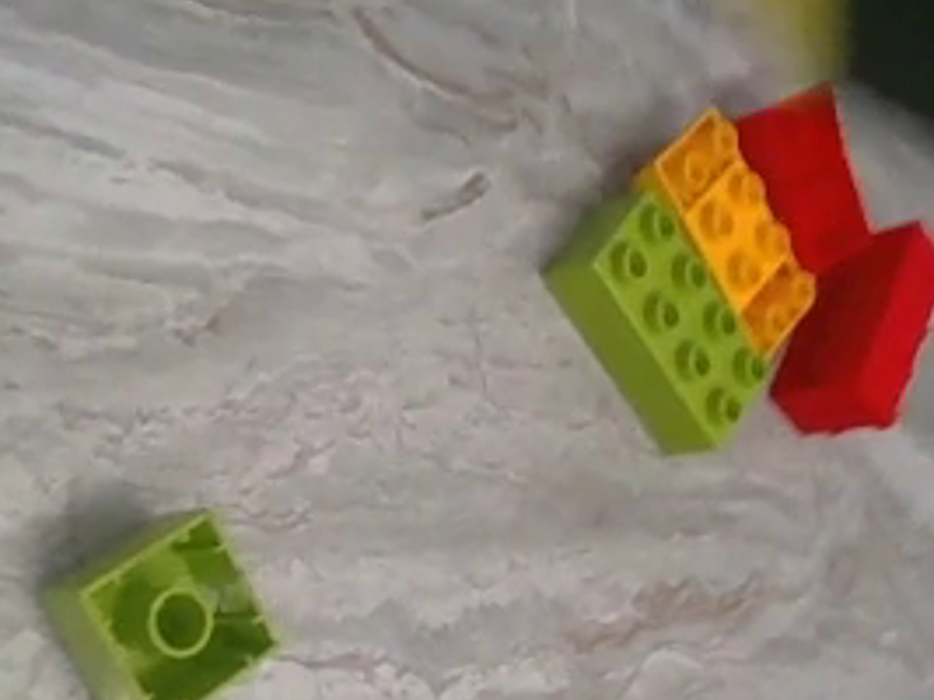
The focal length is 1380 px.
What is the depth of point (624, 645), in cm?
36.1
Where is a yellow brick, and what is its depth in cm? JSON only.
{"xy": [701, 155], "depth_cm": 36.3}
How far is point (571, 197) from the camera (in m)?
0.360
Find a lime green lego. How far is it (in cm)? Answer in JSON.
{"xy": [631, 278], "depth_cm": 33.9}
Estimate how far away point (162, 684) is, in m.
0.262
